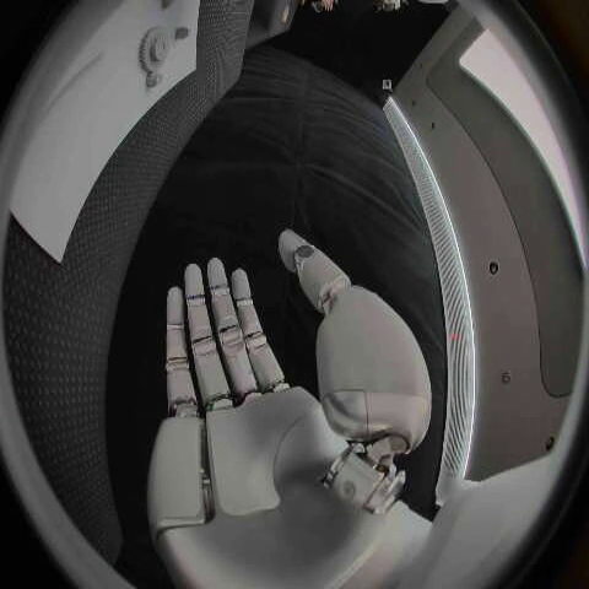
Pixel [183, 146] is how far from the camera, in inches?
11.5
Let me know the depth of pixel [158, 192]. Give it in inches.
10.0
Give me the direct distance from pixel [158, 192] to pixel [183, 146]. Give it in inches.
5.0
